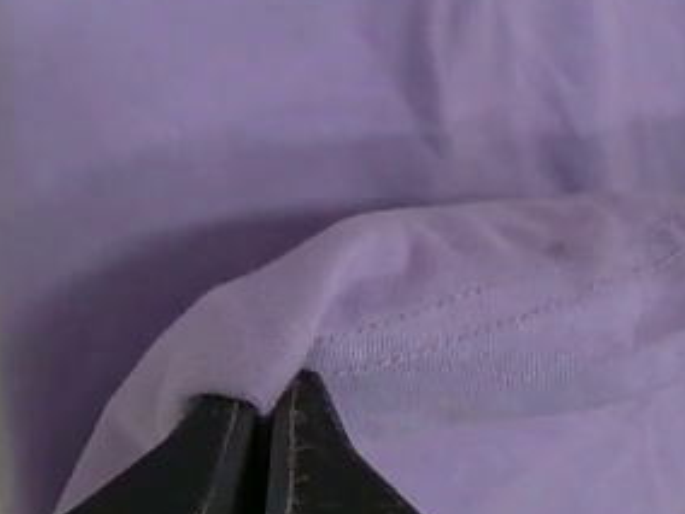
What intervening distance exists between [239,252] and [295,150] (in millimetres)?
27

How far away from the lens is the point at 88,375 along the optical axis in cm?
20.9

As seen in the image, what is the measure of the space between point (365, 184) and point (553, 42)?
6.8 cm

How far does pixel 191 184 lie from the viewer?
213 mm

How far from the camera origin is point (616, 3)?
10.61 inches

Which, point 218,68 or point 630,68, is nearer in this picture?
point 218,68

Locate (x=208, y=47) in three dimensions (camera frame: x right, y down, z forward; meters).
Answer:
(-0.029, -0.045, 0.206)

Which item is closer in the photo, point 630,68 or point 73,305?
point 73,305

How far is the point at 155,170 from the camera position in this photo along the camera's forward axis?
0.21 metres

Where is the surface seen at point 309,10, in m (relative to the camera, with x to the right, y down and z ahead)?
(-0.008, -0.056, 0.217)

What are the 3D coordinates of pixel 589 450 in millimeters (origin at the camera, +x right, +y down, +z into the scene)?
(77, 60, 295)

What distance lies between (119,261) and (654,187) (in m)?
0.18

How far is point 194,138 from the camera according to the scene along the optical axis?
210 mm

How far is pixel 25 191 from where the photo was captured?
191 millimetres

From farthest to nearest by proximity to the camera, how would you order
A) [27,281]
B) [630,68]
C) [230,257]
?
[630,68]
[230,257]
[27,281]

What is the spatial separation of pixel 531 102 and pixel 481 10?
3.2 centimetres

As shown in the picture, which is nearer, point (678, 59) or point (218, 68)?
point (218, 68)

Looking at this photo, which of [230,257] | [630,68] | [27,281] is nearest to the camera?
[27,281]

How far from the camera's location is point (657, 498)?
0.33 m

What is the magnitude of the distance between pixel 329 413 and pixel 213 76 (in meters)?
0.11

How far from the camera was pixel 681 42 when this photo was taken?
0.29 metres

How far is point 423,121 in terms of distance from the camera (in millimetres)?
244

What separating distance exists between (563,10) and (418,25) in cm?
4.8
